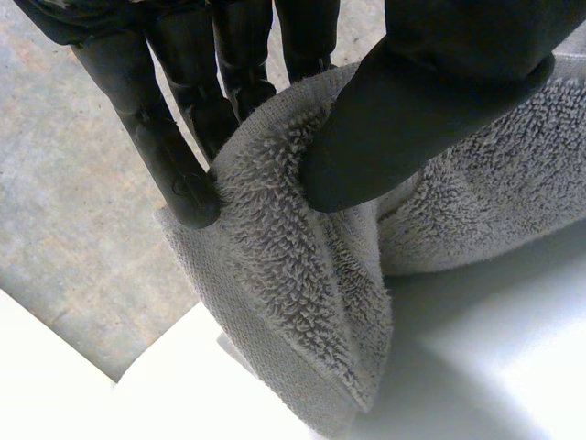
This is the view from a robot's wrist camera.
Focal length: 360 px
### From the camera, how far is the spot at pixel [12, 244]?
a. 10.1 inches b. 21.1 inches c. 7.0 inches d. 14.6 inches
b

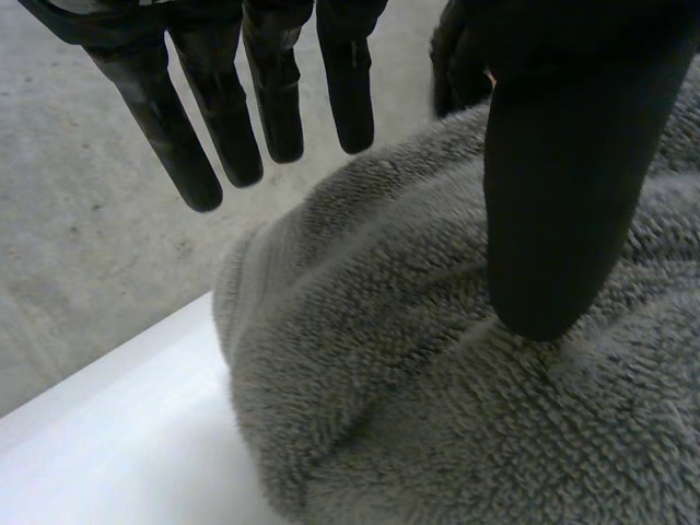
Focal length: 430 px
### From the camera, how far is the spot at pixel [106, 224]?
a. 4.6 inches b. 46.7 inches c. 9.9 inches d. 21.5 inches
d

